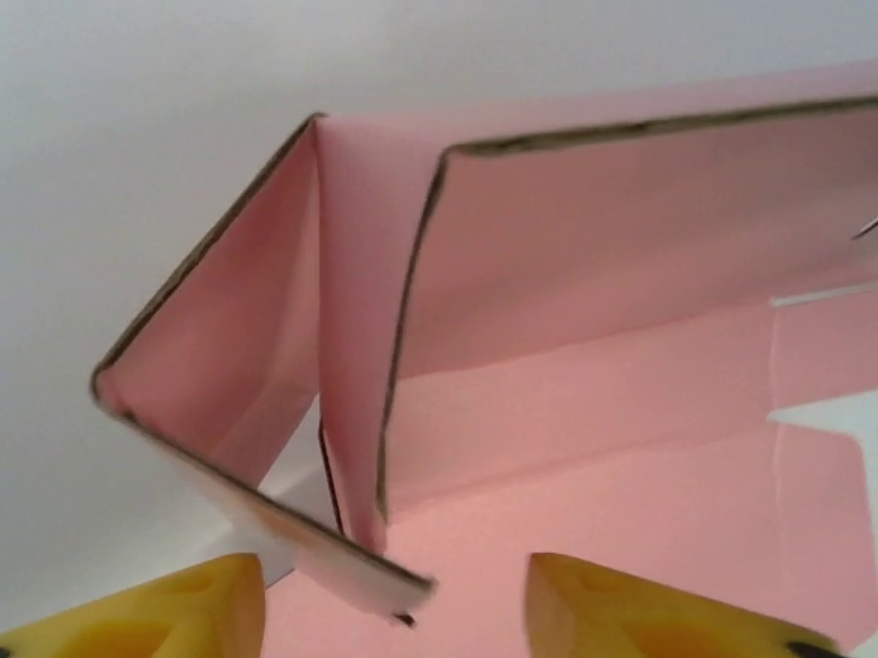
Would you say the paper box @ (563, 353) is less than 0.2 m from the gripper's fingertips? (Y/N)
Y
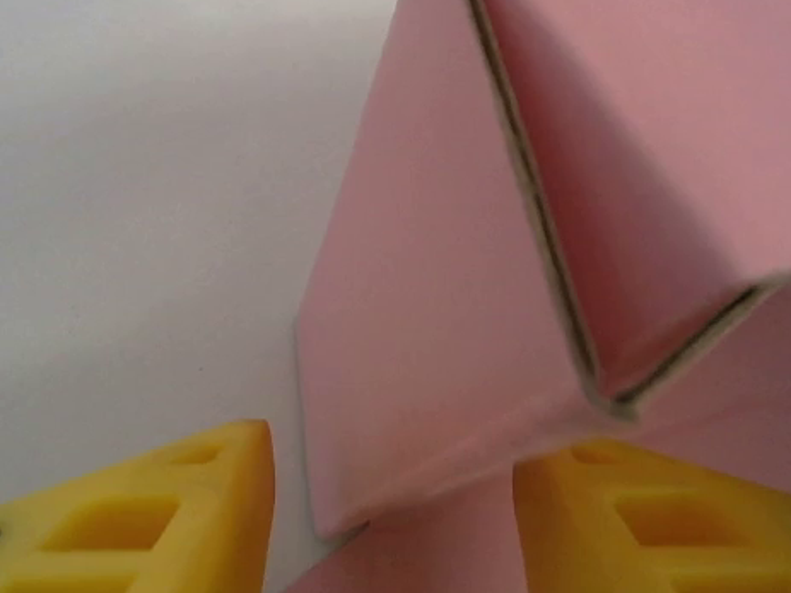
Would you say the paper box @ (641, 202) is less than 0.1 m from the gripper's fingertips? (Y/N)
Y
